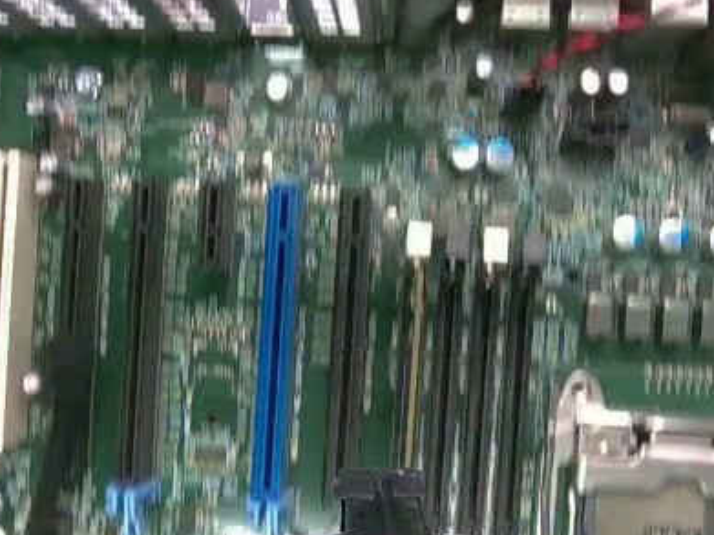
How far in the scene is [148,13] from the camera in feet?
0.64

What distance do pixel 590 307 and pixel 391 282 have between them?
57 mm

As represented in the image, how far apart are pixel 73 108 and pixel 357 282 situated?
4.03 inches

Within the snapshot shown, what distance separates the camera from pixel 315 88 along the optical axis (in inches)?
8.43

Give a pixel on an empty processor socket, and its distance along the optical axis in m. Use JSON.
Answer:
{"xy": [685, 482], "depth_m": 0.204}

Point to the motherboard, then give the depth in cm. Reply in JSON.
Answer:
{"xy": [302, 190], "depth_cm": 21.4}

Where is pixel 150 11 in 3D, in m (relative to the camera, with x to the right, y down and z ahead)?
(-0.056, -0.069, 0.192)

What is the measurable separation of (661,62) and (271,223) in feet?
0.40

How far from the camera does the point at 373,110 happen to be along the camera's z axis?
21.3 cm

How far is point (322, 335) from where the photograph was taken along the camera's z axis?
0.21 metres

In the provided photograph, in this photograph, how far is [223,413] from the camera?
215 mm

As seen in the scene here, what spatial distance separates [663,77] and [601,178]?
0.03 meters

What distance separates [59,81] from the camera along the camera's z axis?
0.717ft

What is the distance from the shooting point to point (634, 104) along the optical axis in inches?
8.22

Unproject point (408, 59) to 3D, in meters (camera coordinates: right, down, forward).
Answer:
(0.015, -0.061, 0.213)

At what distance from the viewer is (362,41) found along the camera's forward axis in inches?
8.16
